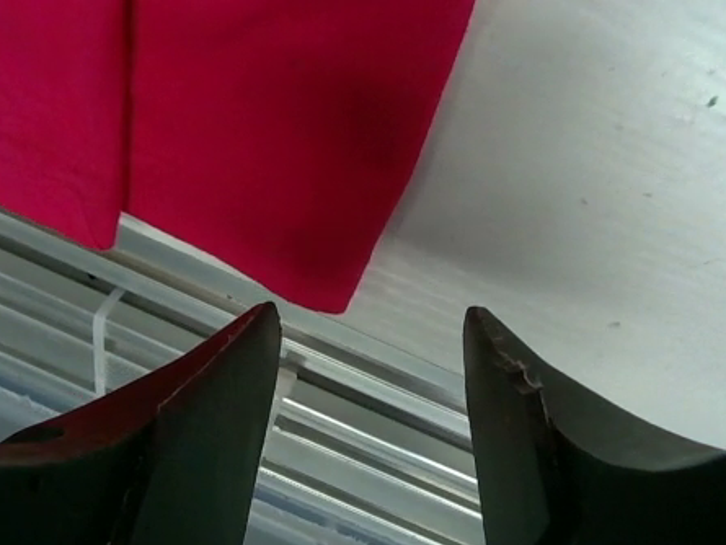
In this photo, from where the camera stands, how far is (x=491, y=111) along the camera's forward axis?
0.14 meters

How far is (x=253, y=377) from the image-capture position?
0.415 ft

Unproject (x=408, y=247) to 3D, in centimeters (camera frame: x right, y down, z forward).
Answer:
(1.2, -0.7, 16.8)

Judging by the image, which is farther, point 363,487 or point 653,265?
point 363,487

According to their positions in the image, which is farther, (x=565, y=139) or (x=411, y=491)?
(x=411, y=491)

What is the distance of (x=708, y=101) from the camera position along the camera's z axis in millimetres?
123

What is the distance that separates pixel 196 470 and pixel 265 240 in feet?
0.29

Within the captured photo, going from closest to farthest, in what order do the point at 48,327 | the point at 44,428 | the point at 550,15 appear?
the point at 44,428, the point at 550,15, the point at 48,327

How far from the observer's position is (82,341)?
24.1 cm

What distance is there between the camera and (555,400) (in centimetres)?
9.2

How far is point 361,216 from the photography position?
0.522 ft

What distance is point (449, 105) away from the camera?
14.0 cm

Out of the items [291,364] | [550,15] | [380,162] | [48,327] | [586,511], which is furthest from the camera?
[48,327]

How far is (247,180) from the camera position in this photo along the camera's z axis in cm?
16.1

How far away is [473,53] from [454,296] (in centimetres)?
6.7

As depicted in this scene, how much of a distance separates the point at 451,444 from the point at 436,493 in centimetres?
3.0

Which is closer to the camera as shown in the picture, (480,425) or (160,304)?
(480,425)

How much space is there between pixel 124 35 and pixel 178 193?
41 mm

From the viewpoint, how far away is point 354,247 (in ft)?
0.54

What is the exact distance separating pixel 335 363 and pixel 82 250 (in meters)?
0.09

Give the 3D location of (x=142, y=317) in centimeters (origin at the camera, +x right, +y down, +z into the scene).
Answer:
(-7.6, 1.5, 22.4)

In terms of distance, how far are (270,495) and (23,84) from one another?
0.592 feet

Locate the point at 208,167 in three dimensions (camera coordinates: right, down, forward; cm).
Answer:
(-3.9, -2.7, 16.2)
